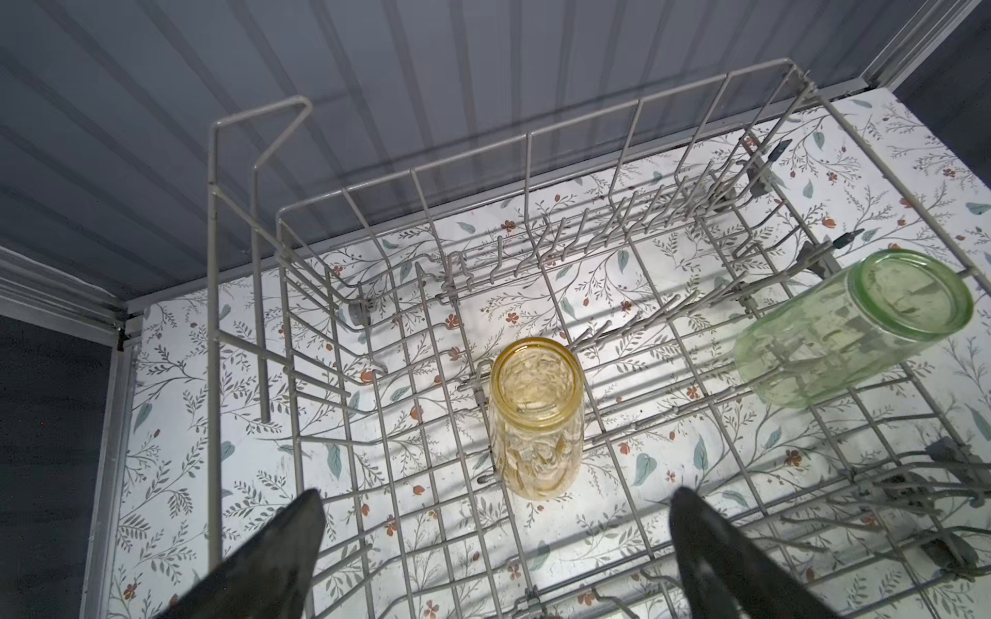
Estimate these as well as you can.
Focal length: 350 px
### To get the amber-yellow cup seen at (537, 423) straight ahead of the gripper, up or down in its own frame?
You'd move down.

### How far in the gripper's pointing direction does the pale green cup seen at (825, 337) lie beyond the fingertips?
15.3 cm ahead.

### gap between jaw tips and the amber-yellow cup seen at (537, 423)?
11.7 cm, roughly.

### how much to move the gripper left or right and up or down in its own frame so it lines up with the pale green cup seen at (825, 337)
Move 24.0 cm to the right and 4.3 cm down.

